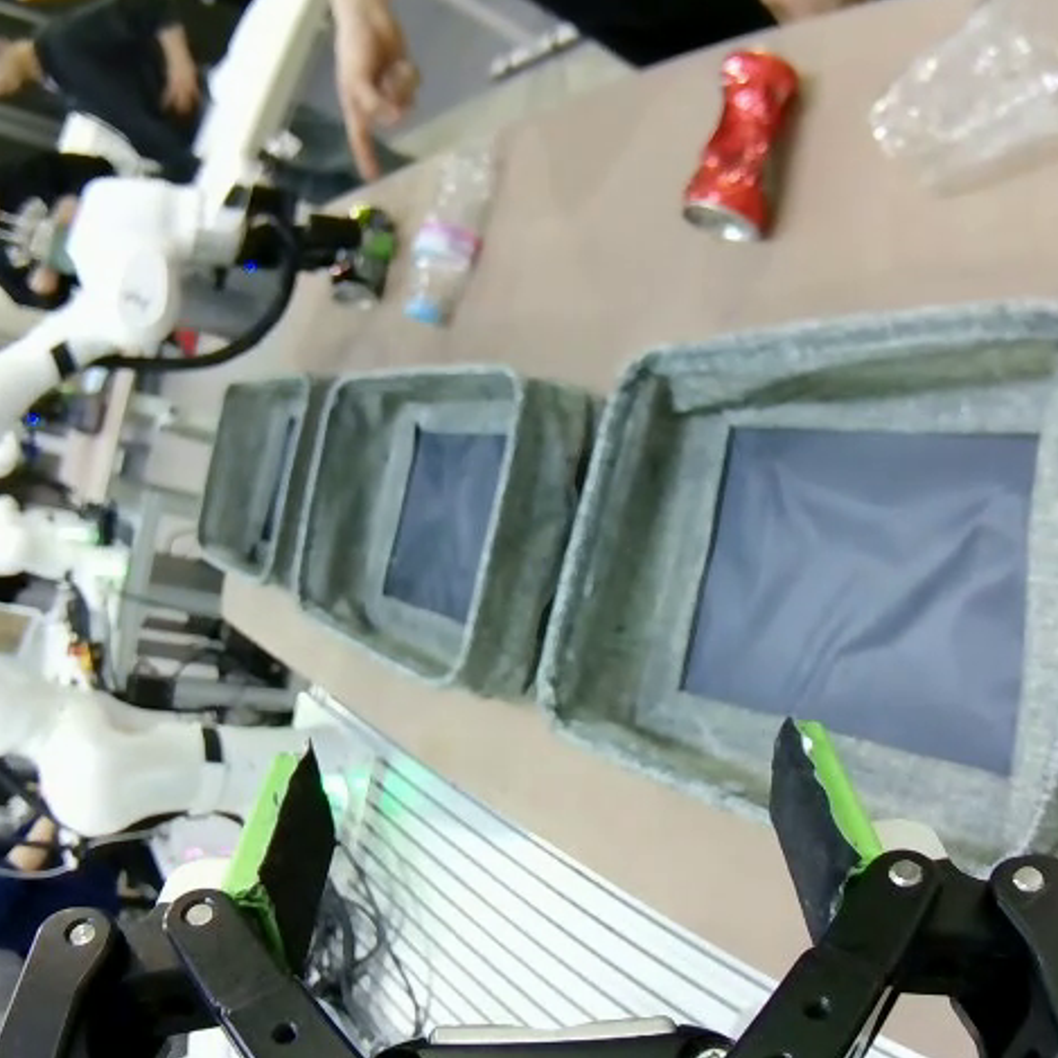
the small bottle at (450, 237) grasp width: 57 mm.
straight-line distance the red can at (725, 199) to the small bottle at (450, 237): 336 mm.
